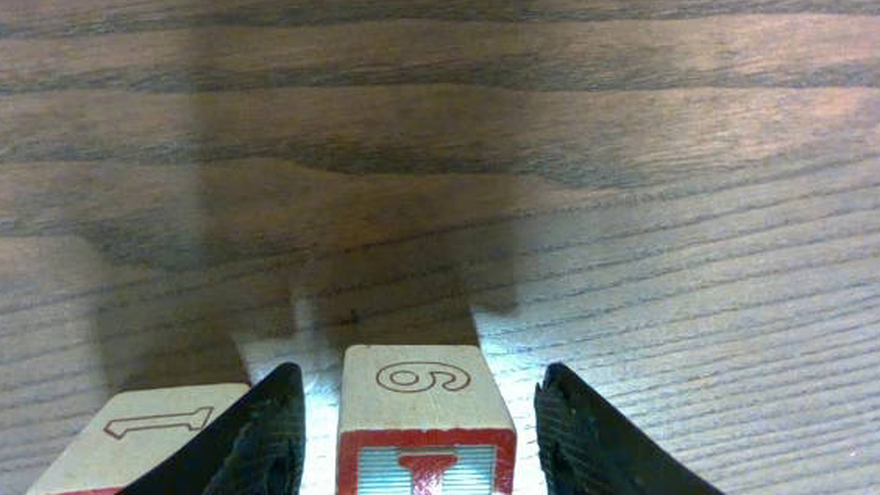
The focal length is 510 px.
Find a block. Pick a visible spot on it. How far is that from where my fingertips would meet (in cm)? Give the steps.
Where the fingertips would meet: pixel (412, 393), depth ≈ 9.5 cm
Block: pixel (425, 425), depth ≈ 8.2 cm
Ahead = object depth − fingertip depth = 8.2 − 9.5 = -1.3 cm
Right of the fingertips ≈ 0.2 cm
Down from the fingertips ≈ 0.0 cm
Straight-line distance = √(ahead² + right² + down²) = √((-1.3)² + 0.2² + 0.0²) = 1.3 cm
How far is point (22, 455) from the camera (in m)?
0.106
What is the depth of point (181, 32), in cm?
9.3
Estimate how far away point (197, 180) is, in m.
0.098
